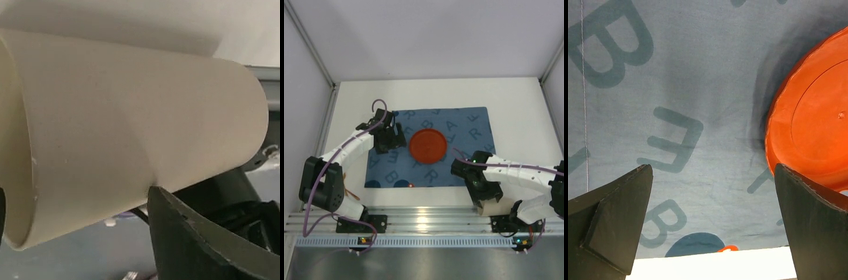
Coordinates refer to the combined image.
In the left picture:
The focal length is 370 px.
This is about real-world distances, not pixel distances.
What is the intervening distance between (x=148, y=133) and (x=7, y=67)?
0.226 feet

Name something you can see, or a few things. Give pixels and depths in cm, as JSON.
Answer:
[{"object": "cup", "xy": [112, 137], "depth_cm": 12.1}]

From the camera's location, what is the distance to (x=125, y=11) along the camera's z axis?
16.7 cm

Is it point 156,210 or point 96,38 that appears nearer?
point 156,210

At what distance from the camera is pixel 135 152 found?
0.128 m

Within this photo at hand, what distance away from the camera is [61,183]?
0.109 m

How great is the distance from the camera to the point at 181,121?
0.143 m

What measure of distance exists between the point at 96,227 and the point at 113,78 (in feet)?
0.855

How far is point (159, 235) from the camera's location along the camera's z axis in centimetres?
13.2

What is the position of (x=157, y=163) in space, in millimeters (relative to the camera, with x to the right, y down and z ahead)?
(6, 9, 137)

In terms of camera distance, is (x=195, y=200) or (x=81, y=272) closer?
(x=195, y=200)

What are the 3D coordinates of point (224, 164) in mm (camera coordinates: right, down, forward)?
(38, 11, 177)

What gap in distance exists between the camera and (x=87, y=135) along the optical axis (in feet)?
0.374

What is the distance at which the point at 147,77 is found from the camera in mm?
138

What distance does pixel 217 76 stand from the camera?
6.72 inches

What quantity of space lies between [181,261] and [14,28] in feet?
0.376

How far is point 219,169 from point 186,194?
0.052 metres

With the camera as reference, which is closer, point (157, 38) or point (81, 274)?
point (157, 38)
